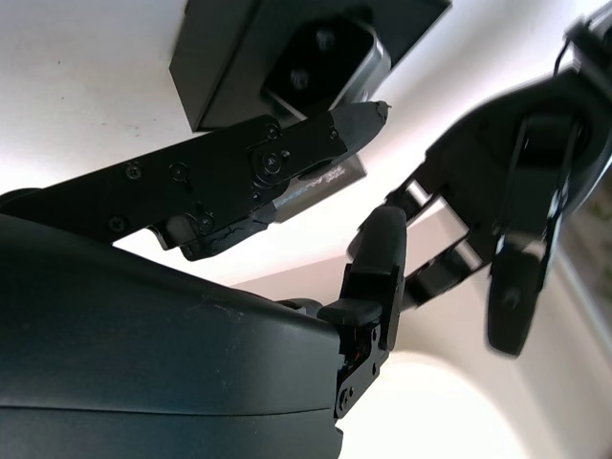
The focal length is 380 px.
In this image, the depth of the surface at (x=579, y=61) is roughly 17cm.
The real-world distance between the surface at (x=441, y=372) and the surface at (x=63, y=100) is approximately 106cm.
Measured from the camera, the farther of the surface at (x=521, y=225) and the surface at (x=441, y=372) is the surface at (x=441, y=372).
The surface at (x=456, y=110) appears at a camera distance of 34cm.
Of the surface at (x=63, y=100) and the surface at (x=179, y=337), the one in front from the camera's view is the surface at (x=179, y=337).
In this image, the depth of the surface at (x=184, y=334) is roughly 6cm.
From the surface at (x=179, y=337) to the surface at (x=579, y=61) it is 20cm.
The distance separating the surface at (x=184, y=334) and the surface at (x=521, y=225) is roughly 17cm.
